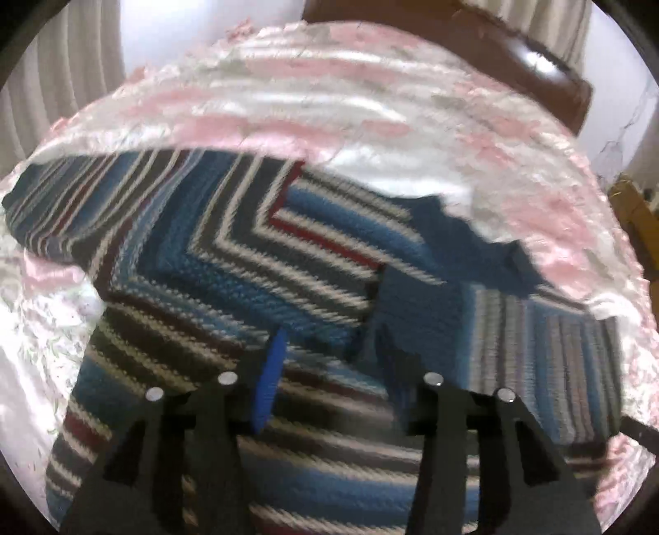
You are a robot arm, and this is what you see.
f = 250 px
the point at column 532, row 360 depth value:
6 in.
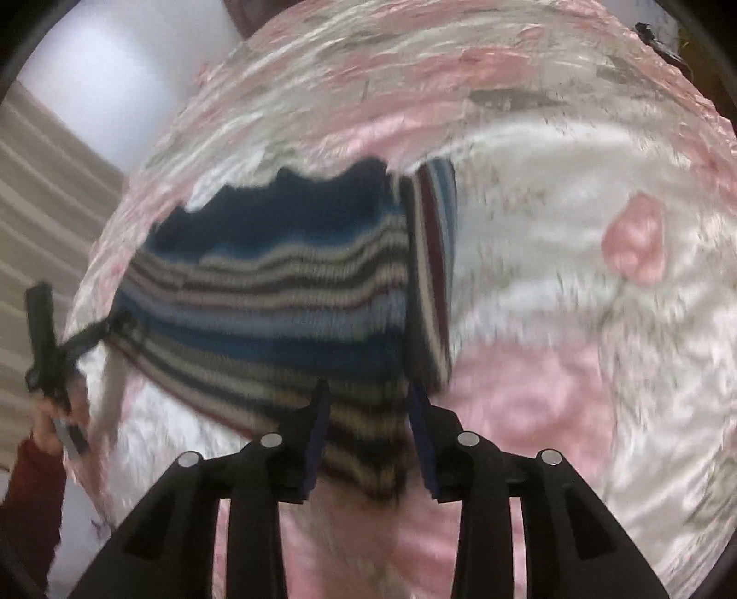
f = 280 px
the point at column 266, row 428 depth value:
8 in.
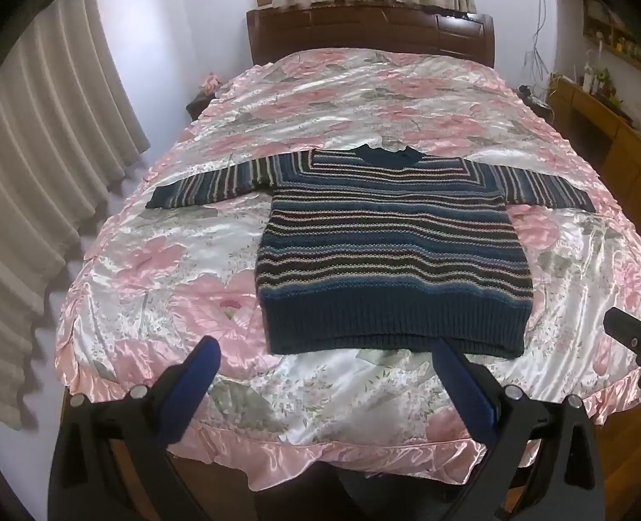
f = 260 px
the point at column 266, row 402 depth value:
11 in.
